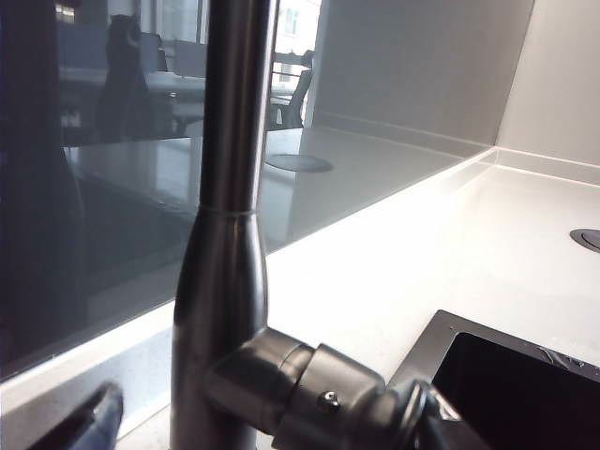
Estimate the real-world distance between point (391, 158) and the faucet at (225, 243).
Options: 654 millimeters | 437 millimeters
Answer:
437 millimeters
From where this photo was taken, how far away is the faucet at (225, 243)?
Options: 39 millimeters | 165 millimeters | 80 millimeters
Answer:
165 millimeters
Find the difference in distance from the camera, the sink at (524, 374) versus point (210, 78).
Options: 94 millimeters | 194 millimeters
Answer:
194 millimeters
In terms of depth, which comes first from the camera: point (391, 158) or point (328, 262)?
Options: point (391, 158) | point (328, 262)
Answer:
point (328, 262)
